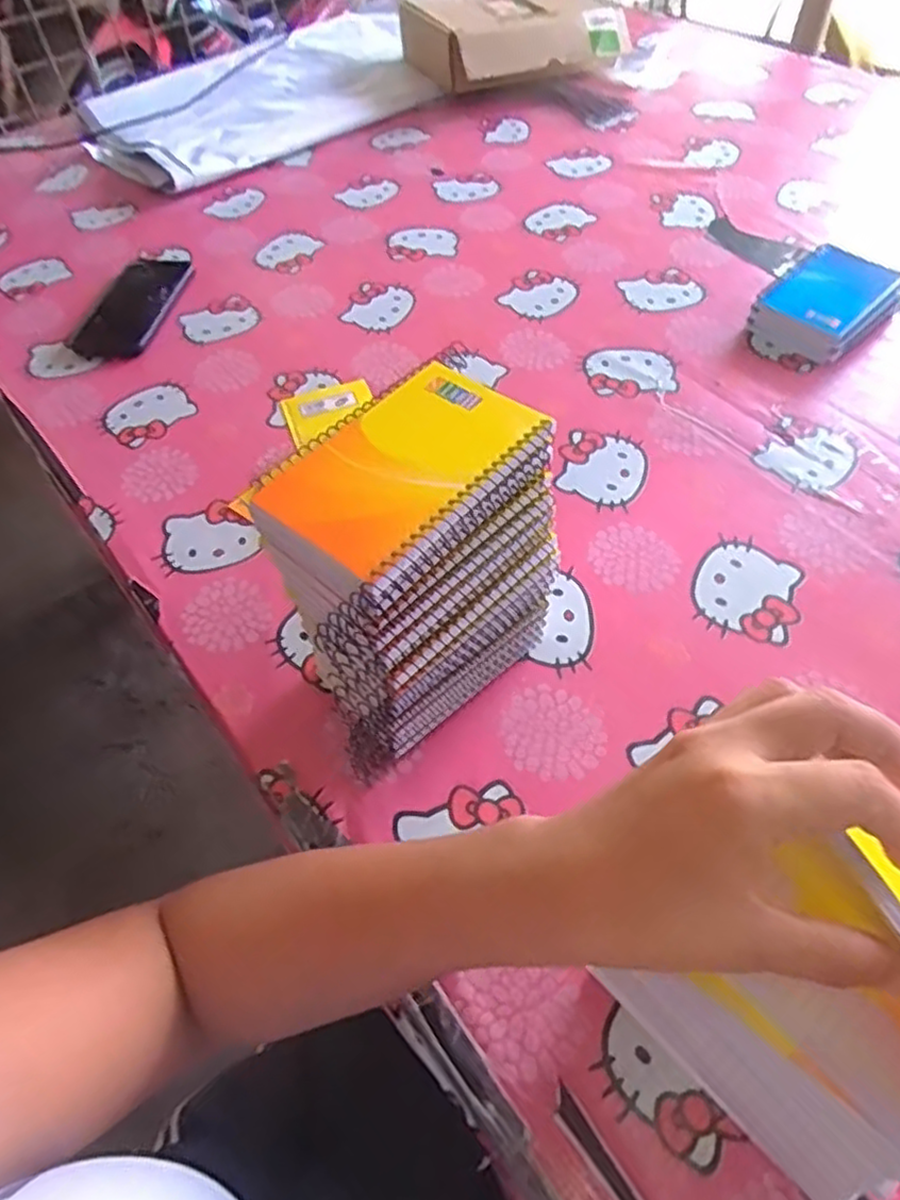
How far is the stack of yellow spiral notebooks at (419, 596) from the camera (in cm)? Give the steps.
Edges: (295, 610), (554, 424)
Actual size ≈ 18.2 cm
Size in pixels = √((554 - 295)² + (610 - 424)²) = 319 px
Focal length ≈ 720 px
Distance = focal length × actual size / size in pixels = 720 × 18.2 / 319 = 41.1 cm
